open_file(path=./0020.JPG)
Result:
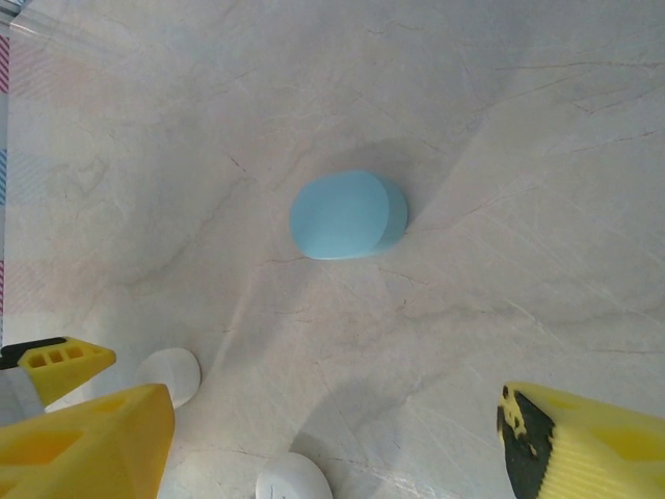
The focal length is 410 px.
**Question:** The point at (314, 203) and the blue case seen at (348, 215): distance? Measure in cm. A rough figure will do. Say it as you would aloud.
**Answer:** two centimetres

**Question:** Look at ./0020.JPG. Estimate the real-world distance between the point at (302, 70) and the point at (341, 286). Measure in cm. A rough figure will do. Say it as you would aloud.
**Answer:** thirteen centimetres

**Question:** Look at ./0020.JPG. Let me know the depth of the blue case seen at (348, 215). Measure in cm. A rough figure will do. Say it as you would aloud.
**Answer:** nineteen centimetres

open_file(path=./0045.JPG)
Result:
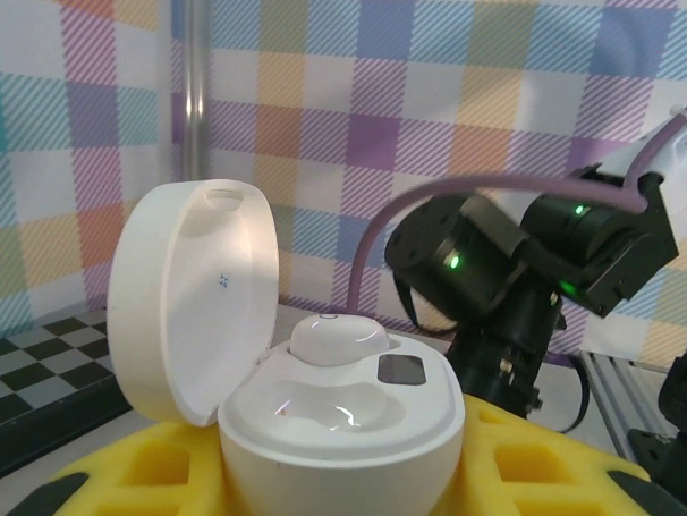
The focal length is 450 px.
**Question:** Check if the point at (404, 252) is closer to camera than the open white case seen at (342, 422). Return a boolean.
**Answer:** false

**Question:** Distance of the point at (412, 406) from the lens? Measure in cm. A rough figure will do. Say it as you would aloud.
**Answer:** seven centimetres

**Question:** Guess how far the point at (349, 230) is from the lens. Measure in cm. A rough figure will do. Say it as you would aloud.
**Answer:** eighty-one centimetres

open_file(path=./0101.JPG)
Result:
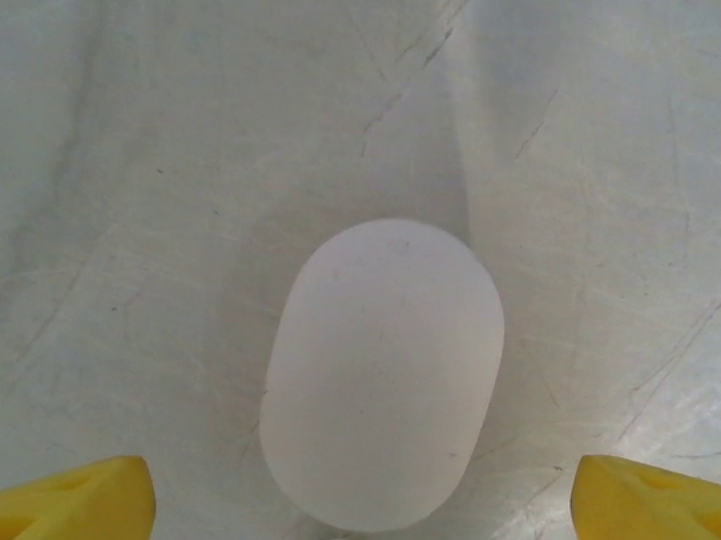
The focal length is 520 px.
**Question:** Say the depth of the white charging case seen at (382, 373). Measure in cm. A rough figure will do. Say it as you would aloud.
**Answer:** nine centimetres

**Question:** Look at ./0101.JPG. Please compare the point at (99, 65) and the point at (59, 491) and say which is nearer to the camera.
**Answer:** the point at (59, 491)

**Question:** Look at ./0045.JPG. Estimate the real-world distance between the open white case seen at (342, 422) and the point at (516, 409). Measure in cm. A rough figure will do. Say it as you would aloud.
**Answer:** twenty-three centimetres

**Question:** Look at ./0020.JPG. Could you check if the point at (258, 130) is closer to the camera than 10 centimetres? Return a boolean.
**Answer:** false

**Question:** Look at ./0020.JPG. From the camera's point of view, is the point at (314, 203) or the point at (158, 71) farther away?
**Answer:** the point at (158, 71)

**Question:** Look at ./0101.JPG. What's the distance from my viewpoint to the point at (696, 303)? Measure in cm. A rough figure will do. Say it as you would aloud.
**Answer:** eleven centimetres

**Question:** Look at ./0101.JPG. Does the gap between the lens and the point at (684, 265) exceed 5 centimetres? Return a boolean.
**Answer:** true

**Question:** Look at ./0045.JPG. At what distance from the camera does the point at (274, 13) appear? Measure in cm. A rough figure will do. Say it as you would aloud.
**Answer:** seventy-five centimetres

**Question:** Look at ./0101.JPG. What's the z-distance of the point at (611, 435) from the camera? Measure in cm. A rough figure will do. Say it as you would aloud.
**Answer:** eleven centimetres

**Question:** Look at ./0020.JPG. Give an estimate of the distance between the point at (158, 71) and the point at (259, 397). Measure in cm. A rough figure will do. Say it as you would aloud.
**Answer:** twenty-eight centimetres

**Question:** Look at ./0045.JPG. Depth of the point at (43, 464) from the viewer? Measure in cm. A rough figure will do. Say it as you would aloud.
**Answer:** forty-one centimetres

